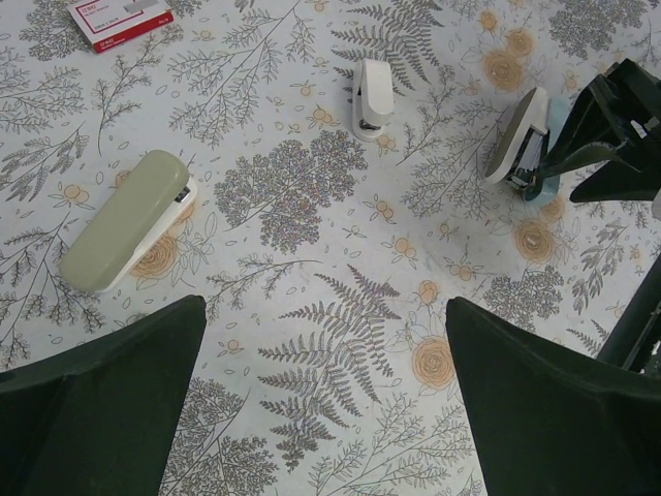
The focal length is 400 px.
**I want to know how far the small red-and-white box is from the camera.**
31.1 cm

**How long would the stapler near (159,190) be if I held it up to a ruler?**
10.3 cm

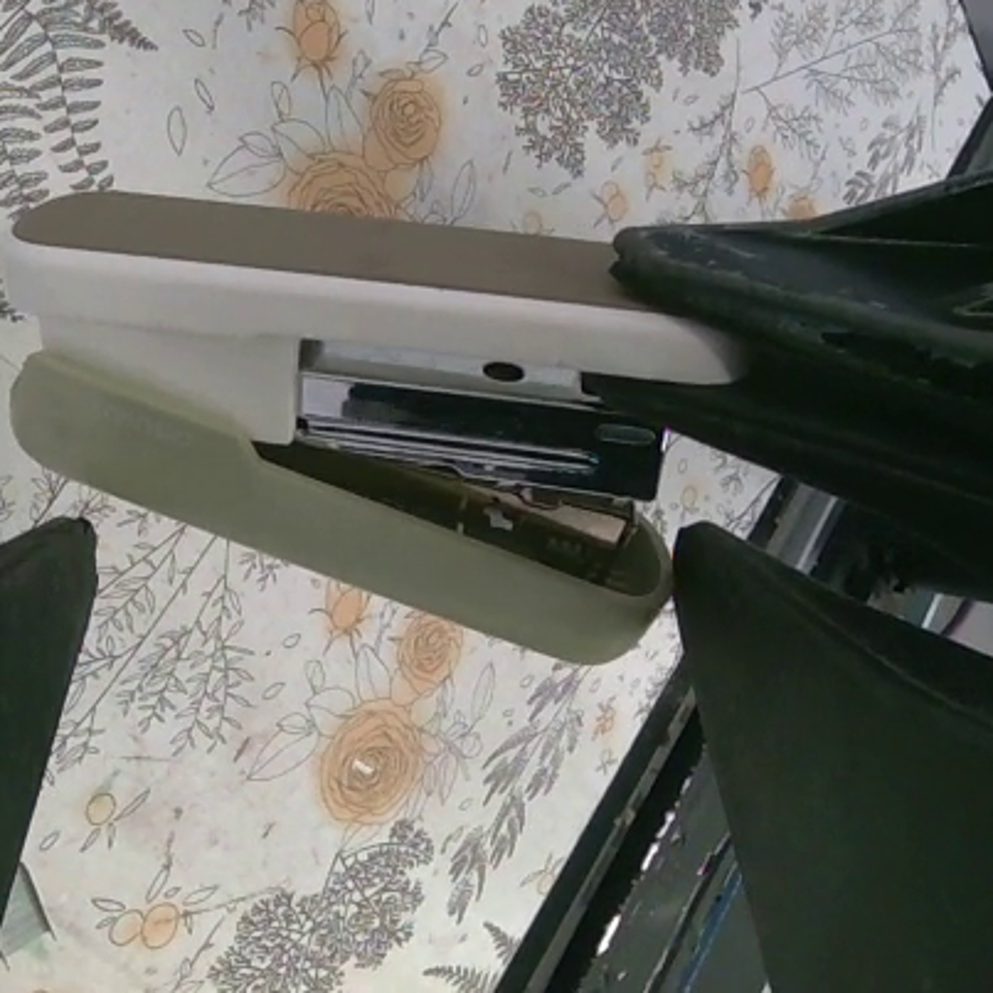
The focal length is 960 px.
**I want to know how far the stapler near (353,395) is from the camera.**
13.5 cm

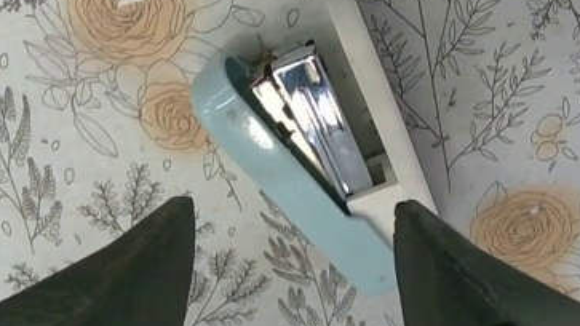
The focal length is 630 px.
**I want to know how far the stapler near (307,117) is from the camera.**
19.7 cm

